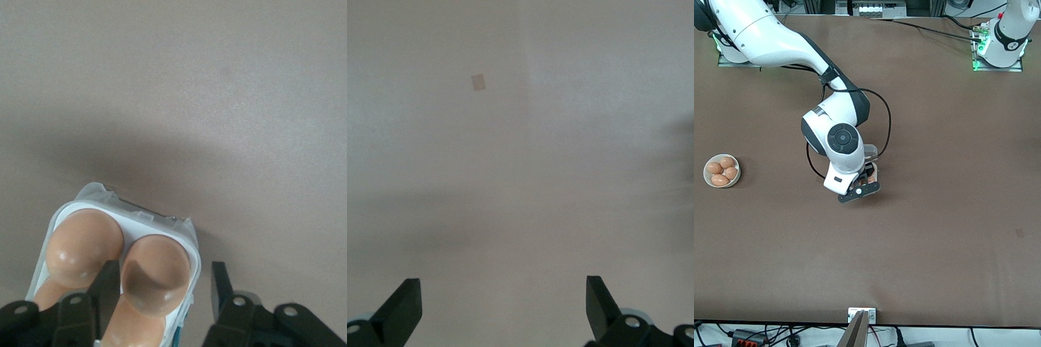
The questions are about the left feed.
- finger-to-egg at <155, 268> gap (cm): 1.2
